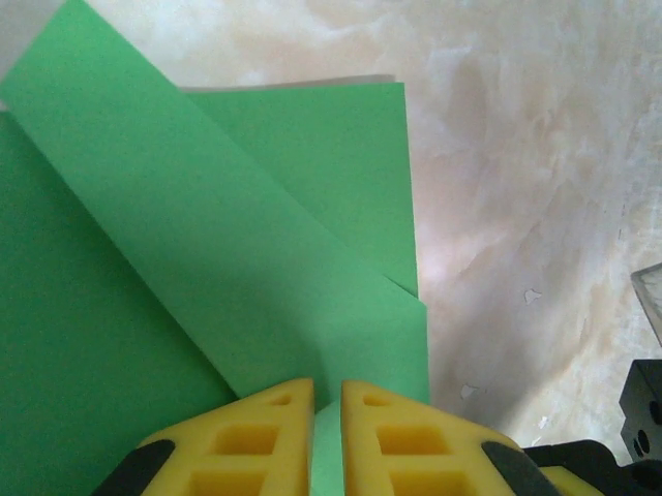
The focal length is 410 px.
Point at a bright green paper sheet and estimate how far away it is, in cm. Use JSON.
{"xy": [274, 297], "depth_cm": 8.6}
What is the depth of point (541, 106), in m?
0.15
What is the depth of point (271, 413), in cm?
7.4
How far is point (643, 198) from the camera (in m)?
0.26
